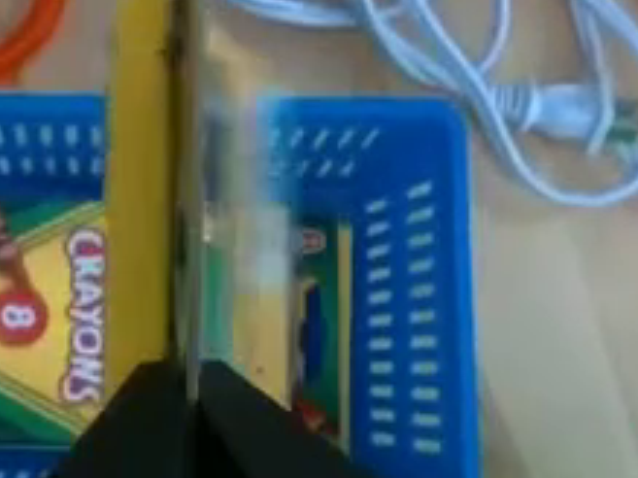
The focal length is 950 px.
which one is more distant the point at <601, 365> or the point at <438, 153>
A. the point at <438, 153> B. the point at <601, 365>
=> B
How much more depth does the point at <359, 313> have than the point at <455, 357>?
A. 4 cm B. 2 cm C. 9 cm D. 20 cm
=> A
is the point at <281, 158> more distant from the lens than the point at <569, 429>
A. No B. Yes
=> A
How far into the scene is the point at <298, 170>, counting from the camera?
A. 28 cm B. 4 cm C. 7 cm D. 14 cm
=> A
